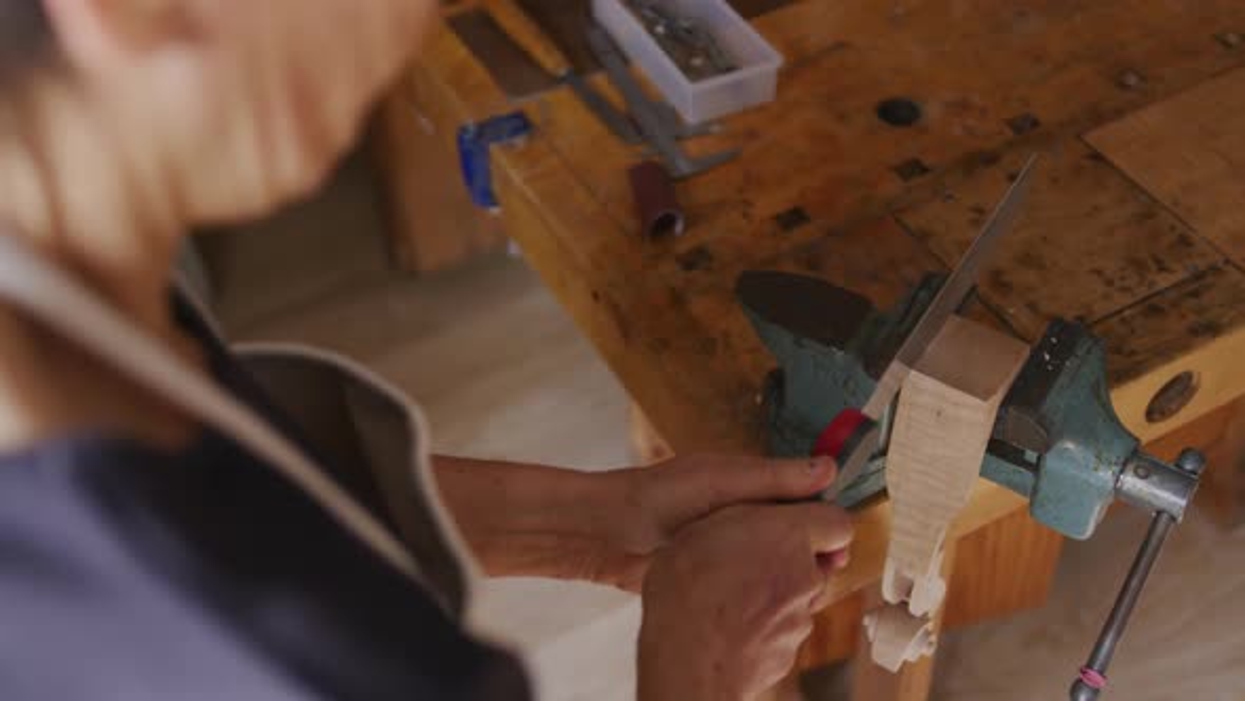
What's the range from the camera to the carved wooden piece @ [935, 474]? Depth: 110.4 centimeters.
